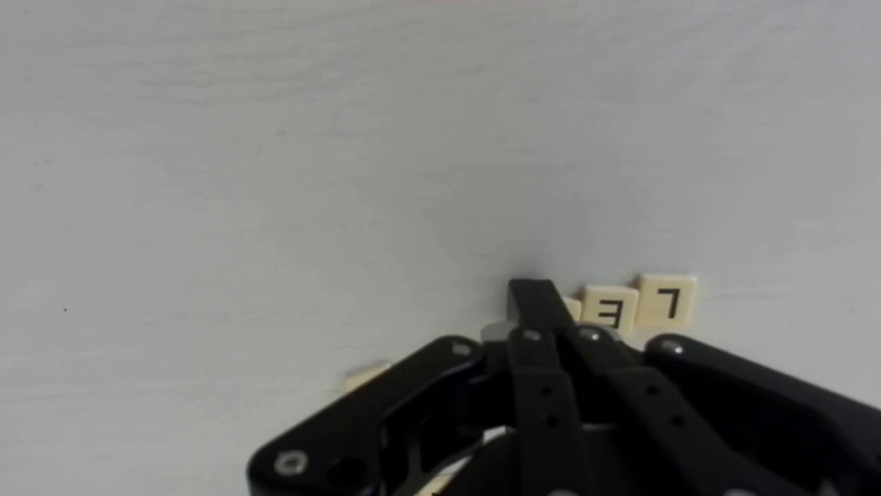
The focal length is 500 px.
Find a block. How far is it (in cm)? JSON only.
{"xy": [665, 308], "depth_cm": 17.6}
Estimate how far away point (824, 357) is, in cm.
18.5
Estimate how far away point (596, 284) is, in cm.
17.4
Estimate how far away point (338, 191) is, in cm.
16.1
